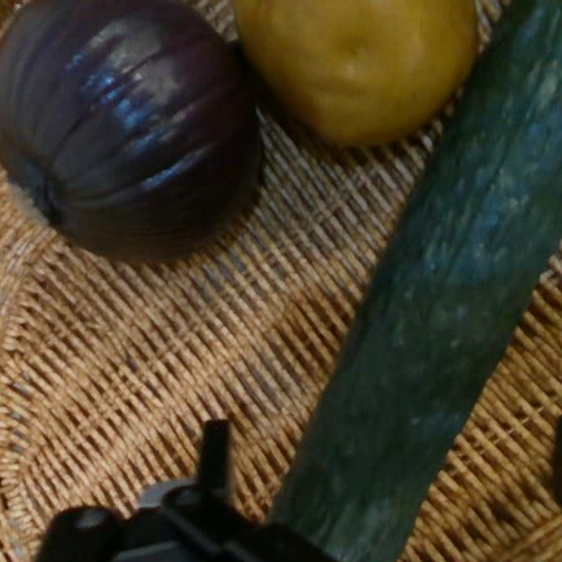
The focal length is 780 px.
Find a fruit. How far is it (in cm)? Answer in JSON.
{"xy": [360, 58], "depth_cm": 19.6}
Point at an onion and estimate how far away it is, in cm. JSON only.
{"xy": [128, 122], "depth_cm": 19.7}
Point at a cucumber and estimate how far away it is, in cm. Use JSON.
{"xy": [452, 285], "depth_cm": 19.1}
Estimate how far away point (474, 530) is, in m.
0.23
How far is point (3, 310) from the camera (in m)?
0.29
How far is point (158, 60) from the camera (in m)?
0.20
